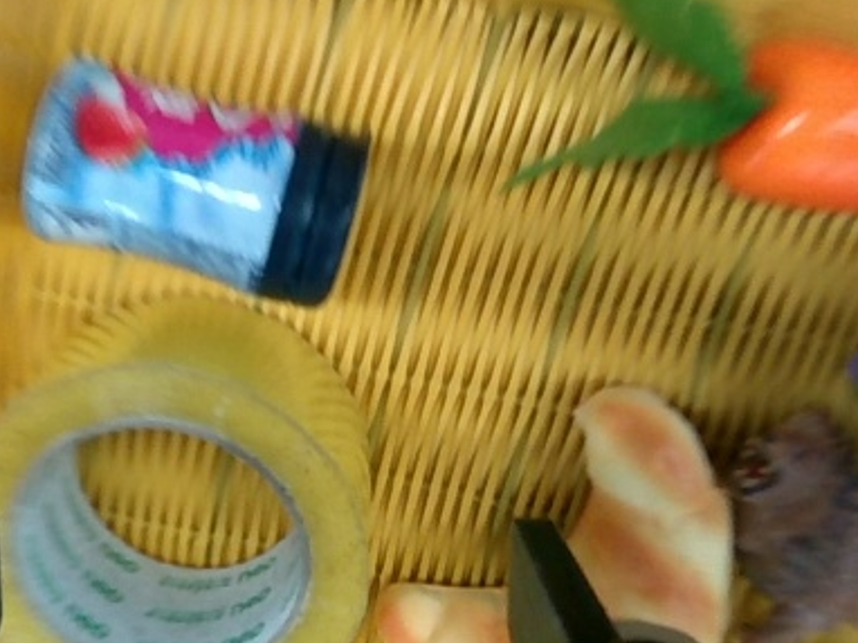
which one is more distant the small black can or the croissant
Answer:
croissant
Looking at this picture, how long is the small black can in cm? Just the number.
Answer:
7.8
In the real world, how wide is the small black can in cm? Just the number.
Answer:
4.0
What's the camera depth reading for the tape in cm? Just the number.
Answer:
21.8
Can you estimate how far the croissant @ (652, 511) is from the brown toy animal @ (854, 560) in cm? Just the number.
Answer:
5.7
